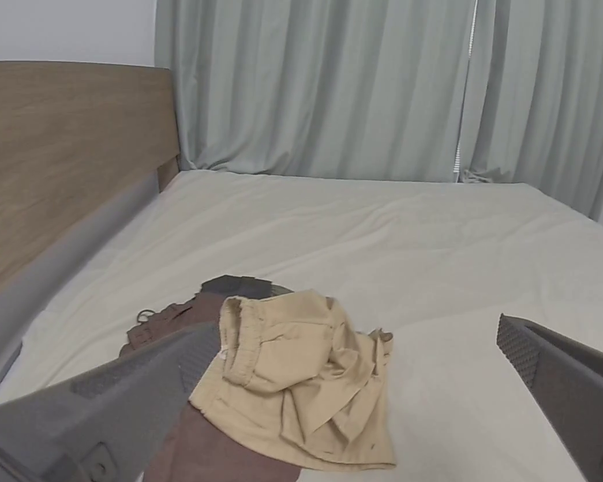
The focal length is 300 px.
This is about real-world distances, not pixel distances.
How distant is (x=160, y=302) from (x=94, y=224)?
0.392 m

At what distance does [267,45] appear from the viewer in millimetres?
1136

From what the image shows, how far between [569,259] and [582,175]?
51.26 inches

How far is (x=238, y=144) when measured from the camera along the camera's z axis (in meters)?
1.356

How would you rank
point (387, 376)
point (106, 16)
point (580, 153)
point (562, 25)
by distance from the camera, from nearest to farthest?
point (387, 376)
point (106, 16)
point (562, 25)
point (580, 153)

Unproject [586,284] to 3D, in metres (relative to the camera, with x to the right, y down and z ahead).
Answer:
(0.796, 0.173, 0.633)

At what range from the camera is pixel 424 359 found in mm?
519

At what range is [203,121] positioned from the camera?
51.13 inches

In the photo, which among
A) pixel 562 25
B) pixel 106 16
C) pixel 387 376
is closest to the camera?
pixel 387 376

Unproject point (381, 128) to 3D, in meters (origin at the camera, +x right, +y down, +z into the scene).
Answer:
(0.386, -0.542, 1.351)

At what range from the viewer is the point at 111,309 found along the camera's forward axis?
57.6cm

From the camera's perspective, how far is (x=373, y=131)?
1353mm

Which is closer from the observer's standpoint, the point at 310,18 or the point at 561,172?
the point at 310,18

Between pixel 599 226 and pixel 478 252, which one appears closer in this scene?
pixel 478 252

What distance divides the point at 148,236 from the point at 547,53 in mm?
2080

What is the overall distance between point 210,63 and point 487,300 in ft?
4.463

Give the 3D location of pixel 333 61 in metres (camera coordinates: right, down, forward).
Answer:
(0.127, -0.803, 1.184)

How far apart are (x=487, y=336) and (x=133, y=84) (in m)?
1.255

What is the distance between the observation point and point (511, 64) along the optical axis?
111.4 cm

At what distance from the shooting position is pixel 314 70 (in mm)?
1214

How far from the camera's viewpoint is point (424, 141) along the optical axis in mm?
1390

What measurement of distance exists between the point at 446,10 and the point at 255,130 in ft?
3.629

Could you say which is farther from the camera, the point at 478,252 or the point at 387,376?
the point at 478,252
